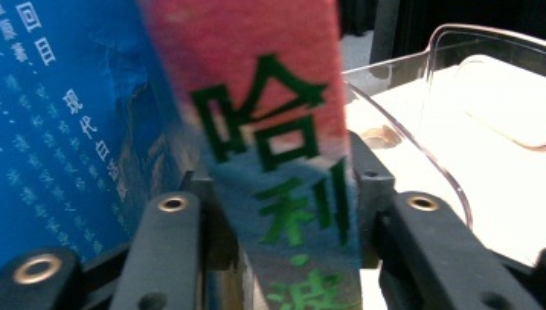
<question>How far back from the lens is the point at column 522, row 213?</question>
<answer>The point at column 522, row 213 sits about 21.0 cm away.</answer>
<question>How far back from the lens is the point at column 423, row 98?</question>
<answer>The point at column 423, row 98 sits about 26.7 cm away.</answer>
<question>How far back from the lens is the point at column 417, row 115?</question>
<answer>The point at column 417, row 115 sits about 27.5 cm away.</answer>
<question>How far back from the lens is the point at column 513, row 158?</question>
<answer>The point at column 513, row 158 sits about 20.5 cm away.</answer>
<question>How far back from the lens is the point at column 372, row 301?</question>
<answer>The point at column 372, row 301 sits about 22.7 cm away.</answer>
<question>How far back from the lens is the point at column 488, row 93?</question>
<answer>The point at column 488, row 93 sits about 21.1 cm away.</answer>
